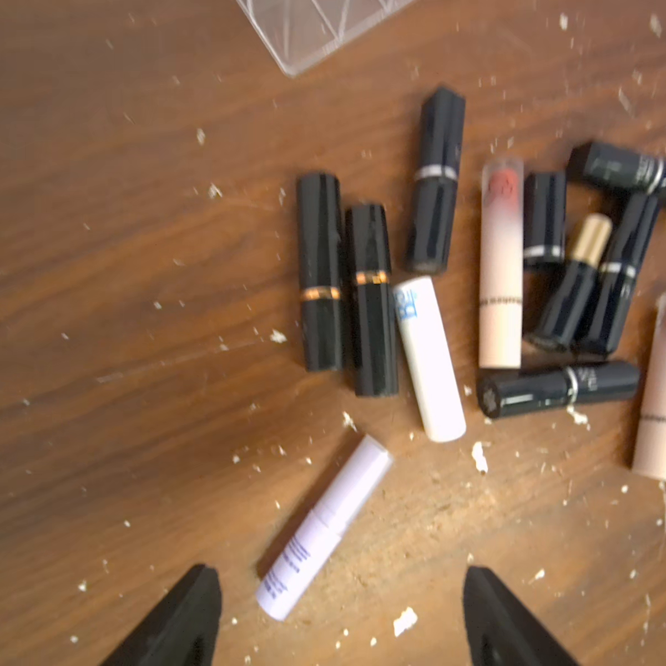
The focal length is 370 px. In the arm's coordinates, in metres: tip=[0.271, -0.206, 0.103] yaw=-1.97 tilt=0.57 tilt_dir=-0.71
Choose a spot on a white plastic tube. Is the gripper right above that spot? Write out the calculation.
White plastic tube: pixel (323, 528)
Going straight down, the gripper lands at: (303, 490)
Error right in the picture ≈ 0.007 m
Error up in the picture ≈ -0.012 m
Picture right, in the arm's axes = (cos(yaw), sin(yaw)) = (cos(-1.97), sin(-1.97)) = (-0.389, -0.921)
Picture up, in the arm's axes = (-sin(yaw), cos(yaw)) = (0.921, -0.389)
Move = error right × picture right + error up × picture up = 0.007 × (-0.389, -0.921) + (-0.012) × (0.921, -0.389) = (-0.014, -0.002) m
Goal = tip + move = (0.271, -0.206) + (-0.014, -0.002) = (0.257, -0.208) m
Length of the move = √((-0.014)² + (-0.002)²) = 0.014 m
Lined up (within 0.02 m)? 0.014 < 0.02, so yes
